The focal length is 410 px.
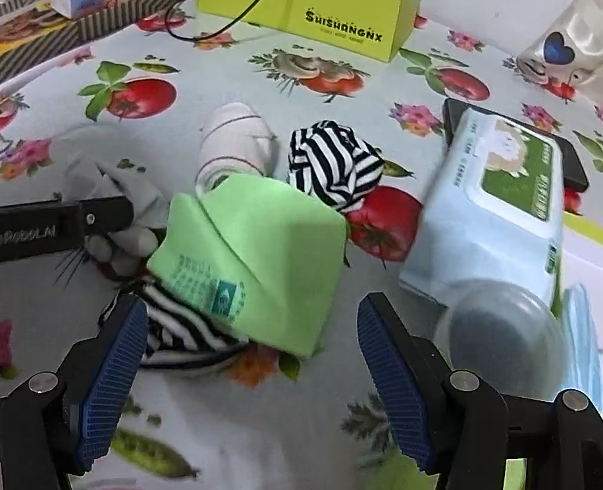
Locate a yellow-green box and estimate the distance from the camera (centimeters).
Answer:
(304, 12), 41.2 centimeters

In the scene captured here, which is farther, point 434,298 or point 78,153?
point 78,153

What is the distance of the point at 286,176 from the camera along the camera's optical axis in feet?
0.955

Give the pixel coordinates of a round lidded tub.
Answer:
(495,328)

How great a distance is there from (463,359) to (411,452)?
0.096 meters

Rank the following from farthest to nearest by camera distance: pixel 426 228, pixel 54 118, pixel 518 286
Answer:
pixel 54 118, pixel 426 228, pixel 518 286

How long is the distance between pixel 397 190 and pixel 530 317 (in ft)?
0.497

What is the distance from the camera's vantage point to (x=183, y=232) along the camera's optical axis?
0.667 feet

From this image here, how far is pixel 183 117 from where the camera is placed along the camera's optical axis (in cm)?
32.2

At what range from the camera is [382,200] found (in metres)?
0.288

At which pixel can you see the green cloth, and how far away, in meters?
(251, 262), 0.204 meters

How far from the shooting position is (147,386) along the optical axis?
7.51 inches

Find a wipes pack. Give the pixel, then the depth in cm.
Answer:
[495,209], 20.7 cm

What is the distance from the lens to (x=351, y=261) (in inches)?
9.95

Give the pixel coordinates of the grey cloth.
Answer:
(120,183)

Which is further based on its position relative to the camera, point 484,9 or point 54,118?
point 484,9

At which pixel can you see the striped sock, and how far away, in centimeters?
(185,334), 18.9 centimeters

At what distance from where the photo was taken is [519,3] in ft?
1.398

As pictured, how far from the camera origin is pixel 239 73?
0.370 m

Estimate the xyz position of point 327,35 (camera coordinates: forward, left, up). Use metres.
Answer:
(0.424, -0.035, 0.239)

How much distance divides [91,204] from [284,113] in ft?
0.664

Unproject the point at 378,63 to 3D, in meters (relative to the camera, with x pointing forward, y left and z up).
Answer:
(0.417, -0.091, 0.199)

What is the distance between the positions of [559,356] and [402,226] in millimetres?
144
